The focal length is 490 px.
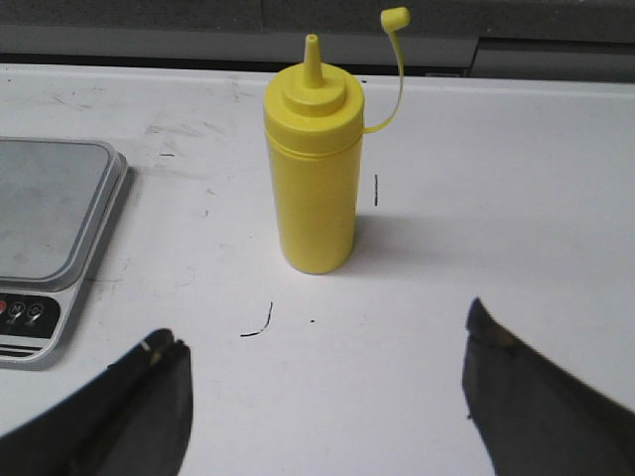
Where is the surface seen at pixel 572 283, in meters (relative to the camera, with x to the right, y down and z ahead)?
(0.207, 0.045, 0.394)

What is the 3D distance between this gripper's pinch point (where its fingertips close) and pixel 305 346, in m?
0.258

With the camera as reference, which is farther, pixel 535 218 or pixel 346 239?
pixel 535 218

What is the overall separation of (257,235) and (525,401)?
0.353 m

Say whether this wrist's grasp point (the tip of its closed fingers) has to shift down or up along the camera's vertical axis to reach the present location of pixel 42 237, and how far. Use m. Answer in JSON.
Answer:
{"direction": "up", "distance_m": 0.023}

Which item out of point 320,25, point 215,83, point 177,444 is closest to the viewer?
point 177,444

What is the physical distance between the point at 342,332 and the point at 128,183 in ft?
0.808

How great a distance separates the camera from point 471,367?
0.110 meters

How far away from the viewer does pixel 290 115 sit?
27.6cm

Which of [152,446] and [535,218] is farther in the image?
[535,218]

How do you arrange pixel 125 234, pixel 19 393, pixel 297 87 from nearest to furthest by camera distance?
pixel 297 87, pixel 19 393, pixel 125 234

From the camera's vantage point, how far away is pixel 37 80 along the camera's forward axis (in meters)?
0.544

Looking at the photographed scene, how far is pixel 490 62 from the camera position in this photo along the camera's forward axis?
0.530m

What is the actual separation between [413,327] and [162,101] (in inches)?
13.80

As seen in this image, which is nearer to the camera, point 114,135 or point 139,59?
point 114,135

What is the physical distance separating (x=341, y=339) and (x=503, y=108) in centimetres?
30.6

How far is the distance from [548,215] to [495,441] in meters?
0.379

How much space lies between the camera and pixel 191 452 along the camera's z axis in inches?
12.89

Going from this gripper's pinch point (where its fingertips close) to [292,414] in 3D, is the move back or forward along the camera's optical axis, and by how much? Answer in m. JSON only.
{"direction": "forward", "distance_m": 0.223}

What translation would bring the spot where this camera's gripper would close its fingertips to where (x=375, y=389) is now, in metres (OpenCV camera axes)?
(0.040, 0.084, 0.232)

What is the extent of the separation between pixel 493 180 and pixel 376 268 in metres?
0.147

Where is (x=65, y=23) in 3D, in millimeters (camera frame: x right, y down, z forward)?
(-257, -210, 509)

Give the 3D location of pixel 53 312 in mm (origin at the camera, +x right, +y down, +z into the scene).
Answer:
(-194, 64, 366)

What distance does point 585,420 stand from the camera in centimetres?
7.1

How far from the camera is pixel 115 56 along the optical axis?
55.5 cm

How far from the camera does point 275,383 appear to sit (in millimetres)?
353

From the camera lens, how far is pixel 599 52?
0.508 metres
